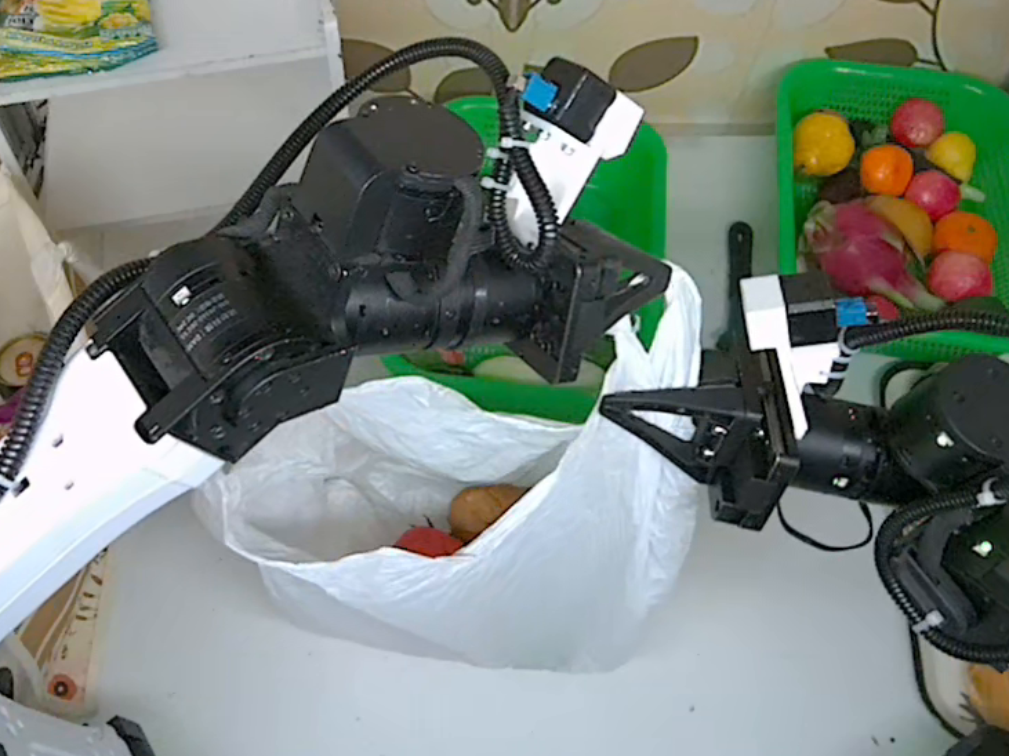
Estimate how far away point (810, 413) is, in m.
0.586
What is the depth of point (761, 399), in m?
0.580
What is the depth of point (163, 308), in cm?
41.2
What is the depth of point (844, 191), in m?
1.118
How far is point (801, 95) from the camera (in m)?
1.165
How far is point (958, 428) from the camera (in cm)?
51.1
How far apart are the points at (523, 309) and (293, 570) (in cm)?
25.5
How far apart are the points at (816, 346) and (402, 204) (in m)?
0.263
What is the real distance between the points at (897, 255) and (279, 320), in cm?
78.2
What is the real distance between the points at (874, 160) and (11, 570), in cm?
98.8
